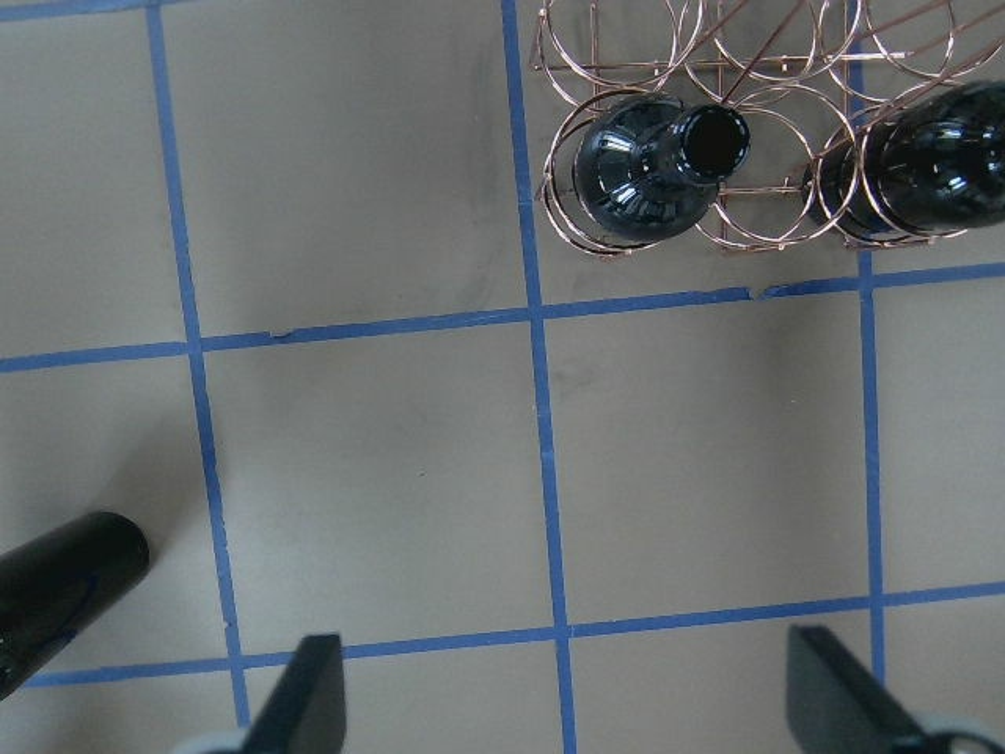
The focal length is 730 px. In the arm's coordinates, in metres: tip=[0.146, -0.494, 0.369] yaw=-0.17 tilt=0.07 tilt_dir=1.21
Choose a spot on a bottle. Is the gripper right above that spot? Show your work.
Bottle: pixel (654, 157)
Going straight down, the gripper lands at: (518, 435)
Error right in the picture ≈ 0.055 m
Error up in the picture ≈ 0.142 m
Picture right, in the arm's axes = (cos(yaw), sin(yaw)) = (cos(-0.17), sin(-0.17)) = (0.986, -0.169)
Picture up, in the arm's axes = (-sin(yaw), cos(yaw)) = (0.169, 0.986)
Move = error right · picture right + error up · picture up = 0.055 · (0.986, -0.169) + 0.142 · (0.169, 0.986) = (0.078, 0.131) m
New position = tip + move = (0.146, -0.494) + (0.078, 0.131) = (0.224, -0.363) m
Length of the move = √(0.078² + 0.131²) = 0.152 m
Lined up (within 0.02 m)? 0.152 ≥ 0.02, so no
